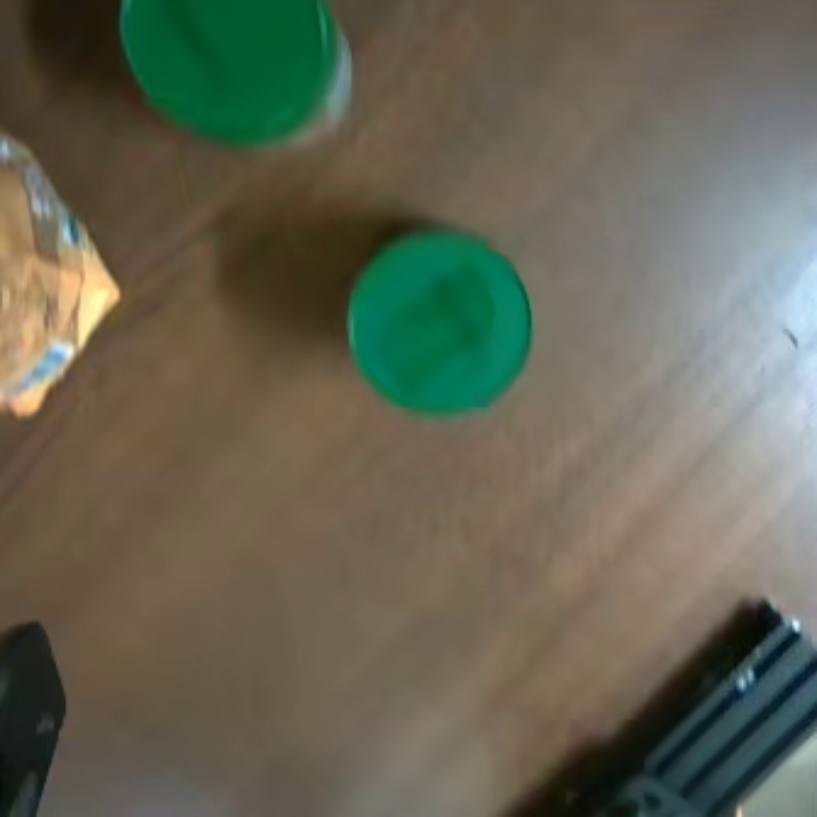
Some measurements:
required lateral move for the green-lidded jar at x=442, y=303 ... Left
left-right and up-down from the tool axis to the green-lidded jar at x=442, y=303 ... Left 0.014 meters and down 0.021 meters
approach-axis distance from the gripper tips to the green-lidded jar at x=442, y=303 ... 0.189 meters
